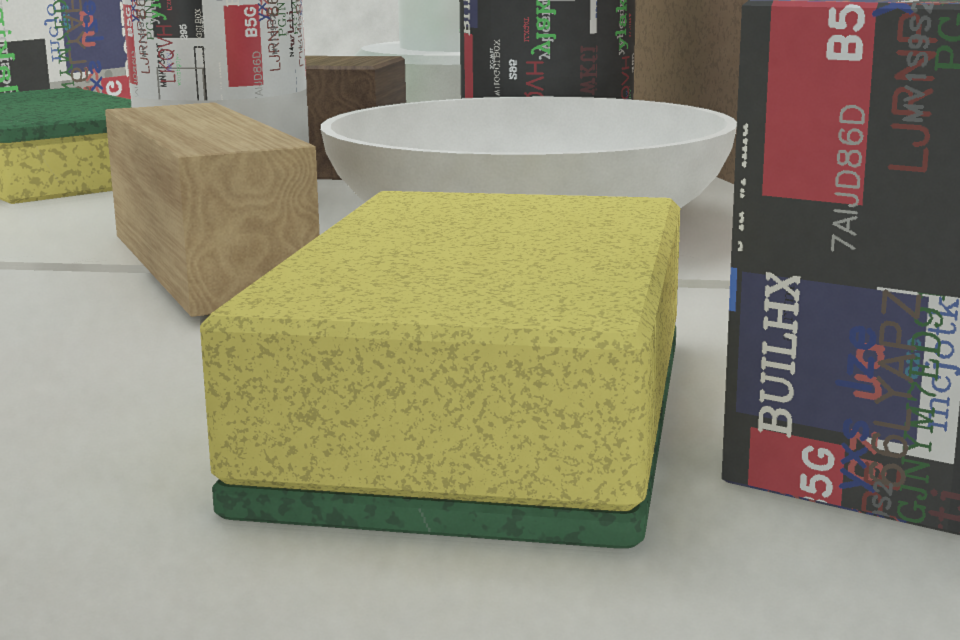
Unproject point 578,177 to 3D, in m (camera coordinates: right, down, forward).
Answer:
(0.026, -0.038, 0.351)

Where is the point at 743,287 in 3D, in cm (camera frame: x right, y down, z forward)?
(4.4, -0.5, 22.0)

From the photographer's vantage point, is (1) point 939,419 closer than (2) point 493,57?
Yes

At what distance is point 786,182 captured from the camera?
21.1cm

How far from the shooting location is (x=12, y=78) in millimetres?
799

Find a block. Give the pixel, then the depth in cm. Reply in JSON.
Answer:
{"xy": [209, 197], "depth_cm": 32.2}

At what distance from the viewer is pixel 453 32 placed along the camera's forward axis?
64.9cm

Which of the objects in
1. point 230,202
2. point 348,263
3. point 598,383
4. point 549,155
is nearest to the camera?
point 598,383

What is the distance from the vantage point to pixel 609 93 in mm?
479

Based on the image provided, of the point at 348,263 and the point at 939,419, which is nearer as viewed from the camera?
the point at 939,419

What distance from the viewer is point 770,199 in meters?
0.21

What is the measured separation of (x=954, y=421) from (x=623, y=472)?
53 mm

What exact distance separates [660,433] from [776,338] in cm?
3.7

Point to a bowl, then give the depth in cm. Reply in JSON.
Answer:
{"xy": [531, 134], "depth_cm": 46.7}

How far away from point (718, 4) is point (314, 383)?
332 millimetres

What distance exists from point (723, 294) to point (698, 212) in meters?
0.10

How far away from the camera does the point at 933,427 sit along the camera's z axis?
208mm

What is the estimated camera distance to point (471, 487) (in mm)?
208

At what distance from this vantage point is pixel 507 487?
0.678 feet
